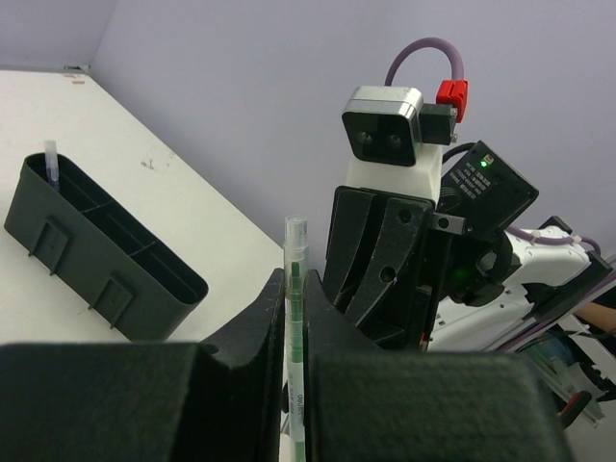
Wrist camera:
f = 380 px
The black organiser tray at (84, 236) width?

around 4.2 inches

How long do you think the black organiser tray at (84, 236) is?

around 9.0 inches

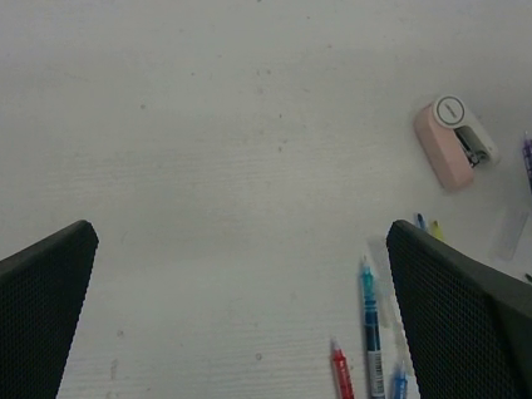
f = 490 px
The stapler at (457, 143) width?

around 1.7 inches

